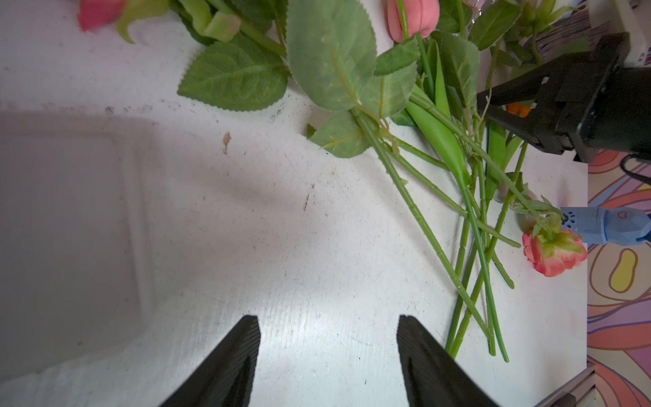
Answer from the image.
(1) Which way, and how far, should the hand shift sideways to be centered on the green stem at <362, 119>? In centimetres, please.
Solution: 2 cm to the right to line up with the green stem at <362, 119>.
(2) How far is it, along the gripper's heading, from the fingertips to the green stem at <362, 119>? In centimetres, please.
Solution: Approximately 7 cm.
